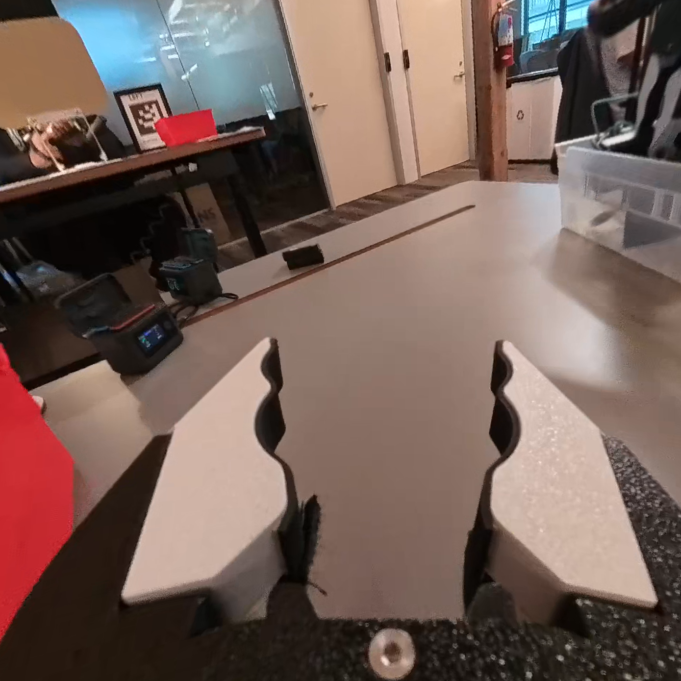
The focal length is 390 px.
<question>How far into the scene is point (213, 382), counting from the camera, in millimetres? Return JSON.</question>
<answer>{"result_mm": 399}</answer>
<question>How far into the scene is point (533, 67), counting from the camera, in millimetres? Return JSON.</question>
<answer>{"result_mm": 4451}</answer>
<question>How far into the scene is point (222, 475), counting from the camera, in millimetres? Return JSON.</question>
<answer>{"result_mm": 80}</answer>
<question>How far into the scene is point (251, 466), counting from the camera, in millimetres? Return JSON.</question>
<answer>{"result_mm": 82}</answer>
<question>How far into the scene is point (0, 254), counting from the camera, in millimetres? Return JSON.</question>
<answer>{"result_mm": 2351}</answer>
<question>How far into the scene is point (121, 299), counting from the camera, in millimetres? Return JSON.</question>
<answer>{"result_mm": 489}</answer>
